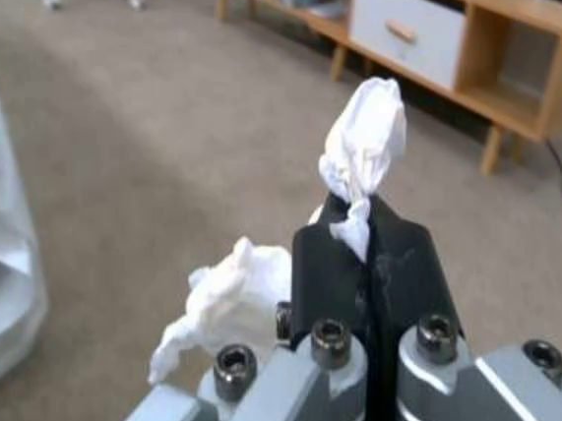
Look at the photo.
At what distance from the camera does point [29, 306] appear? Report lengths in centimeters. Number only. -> 73.3
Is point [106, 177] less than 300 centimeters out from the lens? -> Yep.
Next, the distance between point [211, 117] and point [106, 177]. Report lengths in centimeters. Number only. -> 42.3
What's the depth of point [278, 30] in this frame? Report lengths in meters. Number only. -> 2.371
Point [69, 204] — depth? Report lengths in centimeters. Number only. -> 119.0
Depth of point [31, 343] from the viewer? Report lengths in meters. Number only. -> 0.884
